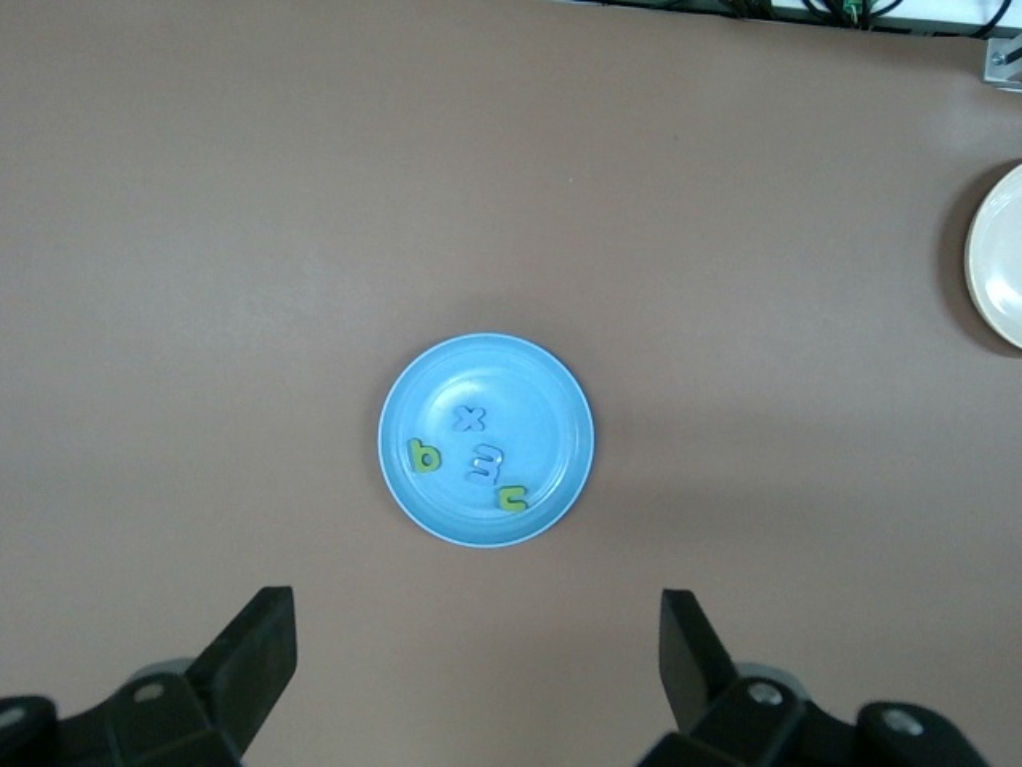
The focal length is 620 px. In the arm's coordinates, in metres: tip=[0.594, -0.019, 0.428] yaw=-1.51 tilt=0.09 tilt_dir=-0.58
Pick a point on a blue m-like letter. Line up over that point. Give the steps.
Blue m-like letter: at (487, 467)
Spot straight below the gripper: (482, 448)
Gap right in the image ≈ 0.004 m
Gap up in the image ≈ -0.017 m
Image right, in the arm's axes = (cos(yaw), sin(yaw)) = (cos(-1.51), sin(-1.51)) = (0.061, -0.998)
Image up, in the arm's axes = (-sin(yaw), cos(yaw)) = (0.998, 0.061)
Move = gap right × image right + gap up × image up = 0.004 × (0.061, -0.998) + (-0.017) × (0.998, 0.061) = (-0.017, -0.005) m
Target = tip + move = (0.594, -0.019) + (-0.017, -0.005) = (0.577, -0.024) m
Distance to move = √((-0.017)² + (-0.005)²) = 0.018 m
Lined up to begin with (within 0.02 m)? 0.018 < 0.02, so yes
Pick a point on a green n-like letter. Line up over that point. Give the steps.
Green n-like letter: at (511, 497)
Spot straight below the gripper: (482, 448)
Gap right in the image ≈ 0.026 m
Gap up in the image ≈ -0.048 m
Image right, in the arm's axes = (cos(yaw), sin(yaw)) = (cos(-1.51), sin(-1.51)) = (0.061, -0.998)
Image up, in the arm's axes = (-sin(yaw), cos(yaw)) = (0.998, 0.061)
Move = gap right × image right + gap up × image up = 0.026 × (0.061, -0.998) + (-0.048) × (0.998, 0.061) = (-0.046, -0.029) m
Target = tip + move = (0.594, -0.019) + (-0.046, -0.029) = (0.548, -0.048) m
Distance to move = √((-0.046)² + (-0.029)²) = 0.054 m
Lined up to begin with (within 0.02 m)? 0.054 ≥ 0.02, so no
